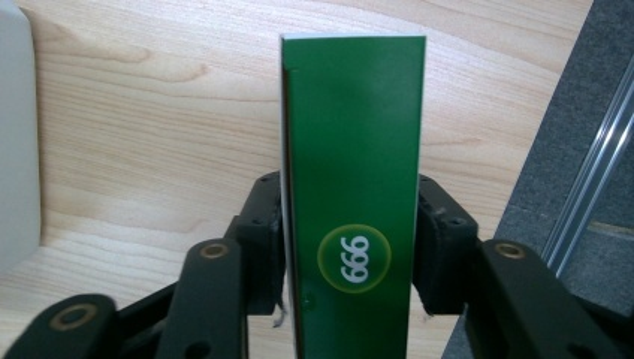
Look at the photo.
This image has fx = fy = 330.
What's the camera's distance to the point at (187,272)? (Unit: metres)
0.063m.

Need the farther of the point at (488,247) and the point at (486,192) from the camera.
The point at (486,192).

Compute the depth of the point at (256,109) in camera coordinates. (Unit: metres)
0.201m.

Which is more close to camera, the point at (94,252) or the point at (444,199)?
The point at (444,199).

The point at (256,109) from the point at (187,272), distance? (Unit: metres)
0.151m.

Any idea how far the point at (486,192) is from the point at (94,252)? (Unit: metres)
0.271m.

